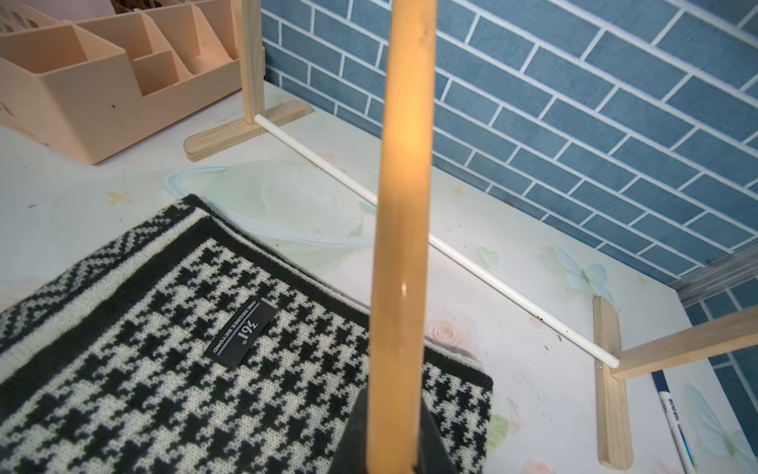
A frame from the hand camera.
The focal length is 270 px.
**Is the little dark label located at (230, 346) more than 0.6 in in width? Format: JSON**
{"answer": true}

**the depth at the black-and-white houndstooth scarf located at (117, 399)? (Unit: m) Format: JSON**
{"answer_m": 0.182}

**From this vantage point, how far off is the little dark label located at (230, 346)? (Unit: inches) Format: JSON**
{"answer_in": 8.6}

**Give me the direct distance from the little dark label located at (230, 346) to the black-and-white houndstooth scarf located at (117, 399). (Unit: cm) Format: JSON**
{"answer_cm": 7.1}

